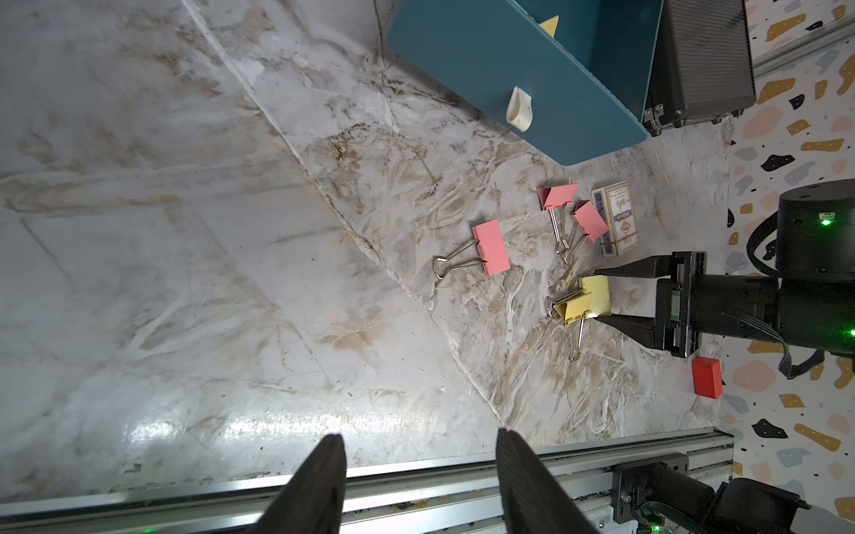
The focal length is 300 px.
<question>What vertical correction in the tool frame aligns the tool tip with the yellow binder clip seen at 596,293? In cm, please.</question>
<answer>Shift 9.9 centimetres down.</answer>
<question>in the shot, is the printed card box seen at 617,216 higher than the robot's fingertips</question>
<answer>Yes.</answer>
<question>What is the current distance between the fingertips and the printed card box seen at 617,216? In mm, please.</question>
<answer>421 millimetres away.</answer>
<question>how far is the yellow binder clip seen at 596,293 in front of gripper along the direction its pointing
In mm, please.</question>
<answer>Close to 267 millimetres.</answer>
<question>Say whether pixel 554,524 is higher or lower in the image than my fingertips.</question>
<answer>In the image, pixel 554,524 appears lower than the fingertips.</answer>
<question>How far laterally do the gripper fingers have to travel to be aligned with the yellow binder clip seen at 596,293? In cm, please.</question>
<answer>Estimate: 22.0 centimetres right.</answer>
